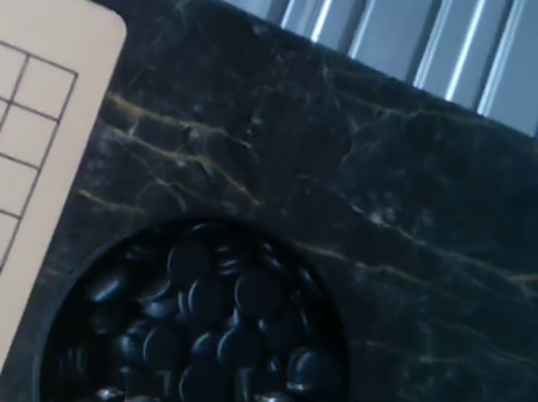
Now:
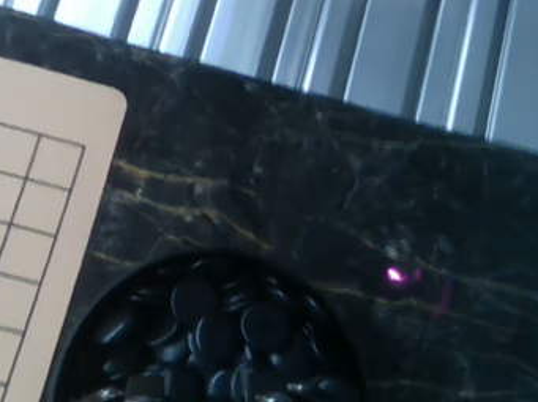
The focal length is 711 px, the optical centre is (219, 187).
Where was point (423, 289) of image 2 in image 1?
[401, 257]
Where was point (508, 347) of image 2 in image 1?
[470, 319]
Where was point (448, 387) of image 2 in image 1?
[411, 351]
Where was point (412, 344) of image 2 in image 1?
[383, 310]
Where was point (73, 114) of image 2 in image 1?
[67, 35]
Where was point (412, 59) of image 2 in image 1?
[424, 20]
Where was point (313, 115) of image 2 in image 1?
[319, 70]
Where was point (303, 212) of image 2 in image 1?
[297, 169]
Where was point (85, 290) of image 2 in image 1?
[68, 229]
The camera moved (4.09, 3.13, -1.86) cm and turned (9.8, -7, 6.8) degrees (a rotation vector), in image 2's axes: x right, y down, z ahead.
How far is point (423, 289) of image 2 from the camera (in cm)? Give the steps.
In image 1: (401, 257)
Lens distortion: small
Corrected for the turn = (401, 257) rotated by (-9.8, 7, -6.8) degrees = (519, 359)
Shift in x = 519 - 423 = 96 px
Pixels from centre = 519 - 219 = 300 px
Depth = (focal length * move right - pixels from centre * move ahead) / shift = (711 * 4.09 - 300 * (-1.86)) / 96 = (2907.99 - (-558)) / 96 = 3465.99 / 96 = 36.1 cm
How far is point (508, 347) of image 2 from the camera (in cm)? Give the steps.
In image 1: (470, 319)
Lens distortion: small
Corrected for the turn = (470, 319) rotated by (-9.8, 7, -6.8) degrees = (610, 421)
Shift in x = 610 - 508 = 102 px
Pixels from centre = 610 - 219 = 391 px
Depth = (focal length * move right - pixels from centre * move ahead) / shift = (711 * 4.09 - 391 * (-1.86)) / 102 = (2907.99 - (-727.26)) / 102 = 3635.25 / 102 = 35.6 cm
